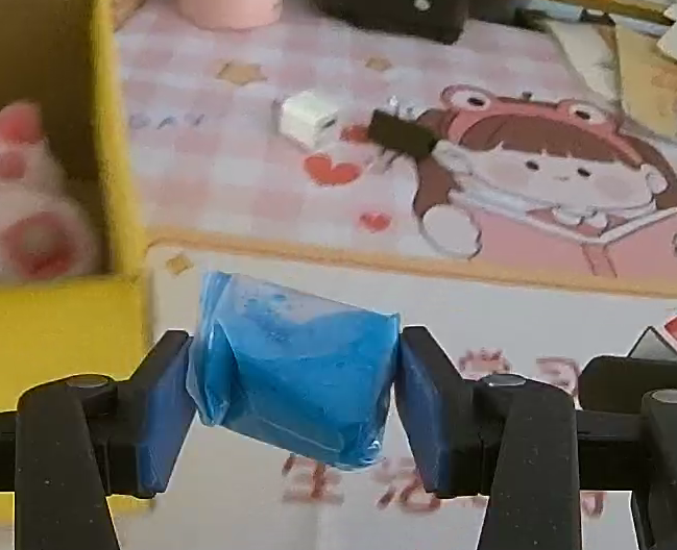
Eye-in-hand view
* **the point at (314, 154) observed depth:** 18.2 inches
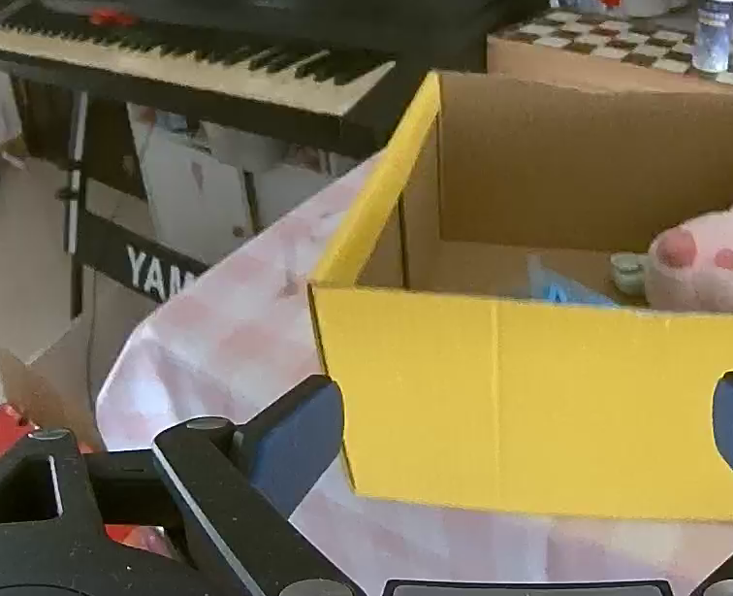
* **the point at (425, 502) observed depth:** 12.1 inches
